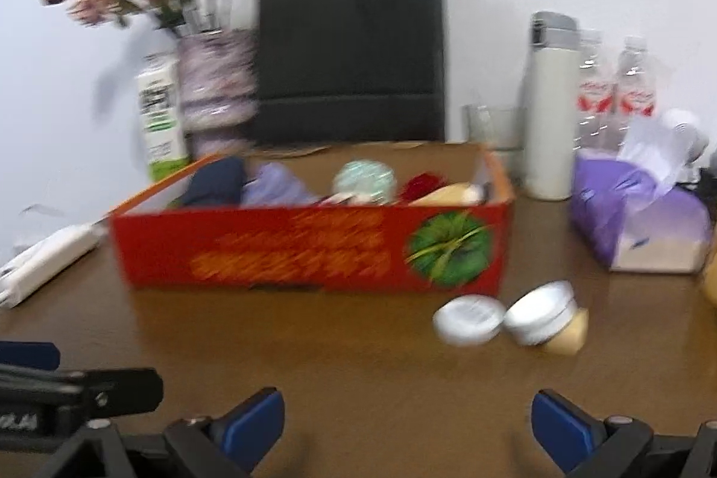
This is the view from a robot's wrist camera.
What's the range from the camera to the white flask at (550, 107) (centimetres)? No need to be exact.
48 centimetres
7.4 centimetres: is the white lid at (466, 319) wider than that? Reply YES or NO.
NO
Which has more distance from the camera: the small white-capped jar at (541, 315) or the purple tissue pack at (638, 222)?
the purple tissue pack
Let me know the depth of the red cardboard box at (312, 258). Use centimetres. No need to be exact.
32 centimetres
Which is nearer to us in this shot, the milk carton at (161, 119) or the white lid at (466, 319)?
the white lid
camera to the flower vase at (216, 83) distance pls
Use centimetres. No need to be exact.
54 centimetres
